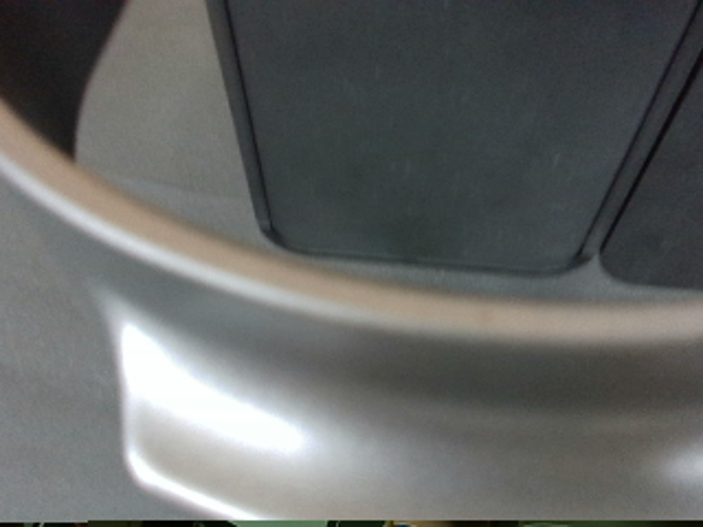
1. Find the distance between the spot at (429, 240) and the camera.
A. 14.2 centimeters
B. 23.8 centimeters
B.
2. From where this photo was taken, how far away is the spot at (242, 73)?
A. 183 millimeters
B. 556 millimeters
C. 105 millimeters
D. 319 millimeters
A.
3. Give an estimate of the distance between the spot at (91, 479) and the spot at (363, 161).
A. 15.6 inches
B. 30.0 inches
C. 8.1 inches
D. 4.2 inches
C.
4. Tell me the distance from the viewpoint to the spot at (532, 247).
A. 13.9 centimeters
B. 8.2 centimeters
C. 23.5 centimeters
C.
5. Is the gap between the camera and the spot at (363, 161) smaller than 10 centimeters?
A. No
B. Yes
A.
